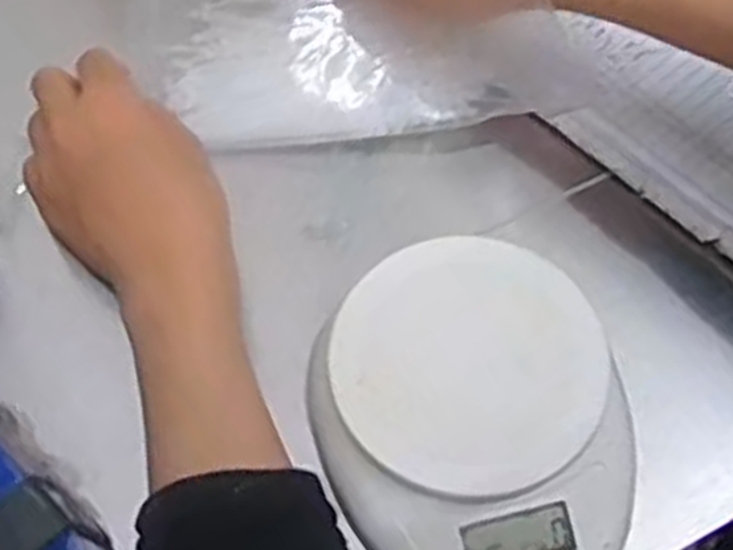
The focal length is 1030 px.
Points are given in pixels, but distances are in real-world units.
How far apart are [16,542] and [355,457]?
0.401 ft

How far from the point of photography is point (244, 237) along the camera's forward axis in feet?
1.530

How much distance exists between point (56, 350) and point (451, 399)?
1.242ft

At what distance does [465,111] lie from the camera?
1.558 feet

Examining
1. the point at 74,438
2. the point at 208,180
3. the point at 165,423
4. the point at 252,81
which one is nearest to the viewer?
the point at 165,423

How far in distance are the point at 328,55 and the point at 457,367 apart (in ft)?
0.511

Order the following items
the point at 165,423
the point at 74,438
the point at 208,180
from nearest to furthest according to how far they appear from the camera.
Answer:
the point at 165,423
the point at 208,180
the point at 74,438

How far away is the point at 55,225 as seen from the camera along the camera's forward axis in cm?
43.3

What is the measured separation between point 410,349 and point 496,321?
0.036m

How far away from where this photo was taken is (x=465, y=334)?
0.402 metres

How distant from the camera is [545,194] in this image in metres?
0.561

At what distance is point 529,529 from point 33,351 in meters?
0.410

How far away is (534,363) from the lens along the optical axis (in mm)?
398

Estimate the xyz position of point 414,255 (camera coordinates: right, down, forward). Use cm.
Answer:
(1.9, -0.8, 41.6)

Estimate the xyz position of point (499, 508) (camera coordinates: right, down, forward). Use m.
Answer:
(0.049, 0.087, 0.383)

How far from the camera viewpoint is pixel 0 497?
343 mm

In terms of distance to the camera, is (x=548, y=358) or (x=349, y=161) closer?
(x=548, y=358)

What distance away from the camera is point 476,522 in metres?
0.381

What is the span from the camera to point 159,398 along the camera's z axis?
38.2cm

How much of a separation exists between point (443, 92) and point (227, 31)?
108 millimetres

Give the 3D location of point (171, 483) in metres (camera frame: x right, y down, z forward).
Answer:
(-0.069, 0.073, 0.363)

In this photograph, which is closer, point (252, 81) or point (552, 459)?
point (552, 459)

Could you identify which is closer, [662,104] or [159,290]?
[159,290]
